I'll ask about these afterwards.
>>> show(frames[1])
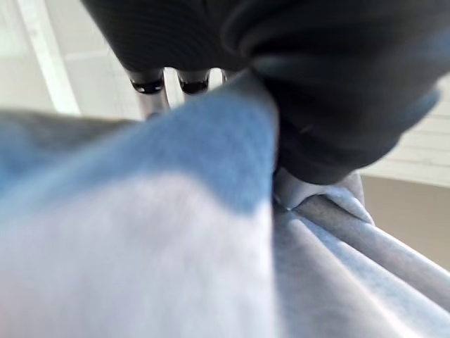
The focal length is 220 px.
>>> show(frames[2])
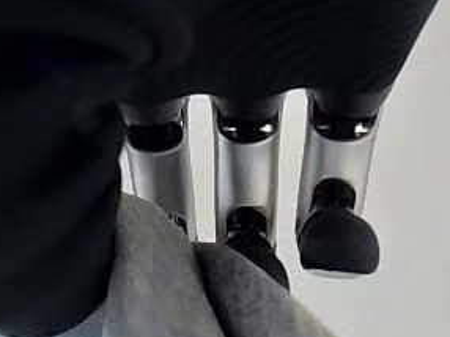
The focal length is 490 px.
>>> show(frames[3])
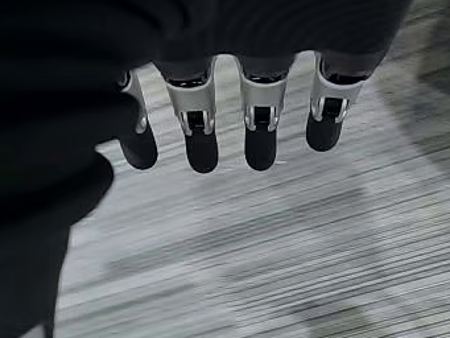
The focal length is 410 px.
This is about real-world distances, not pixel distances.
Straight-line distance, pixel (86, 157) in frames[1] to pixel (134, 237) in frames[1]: 1 in.
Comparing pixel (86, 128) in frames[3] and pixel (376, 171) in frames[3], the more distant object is pixel (376, 171) in frames[3].
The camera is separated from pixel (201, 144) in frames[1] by 3 in.
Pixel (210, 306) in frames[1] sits 3 in from the camera.
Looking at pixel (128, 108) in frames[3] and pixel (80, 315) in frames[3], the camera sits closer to pixel (128, 108) in frames[3].
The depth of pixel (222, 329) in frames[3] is 25 in.
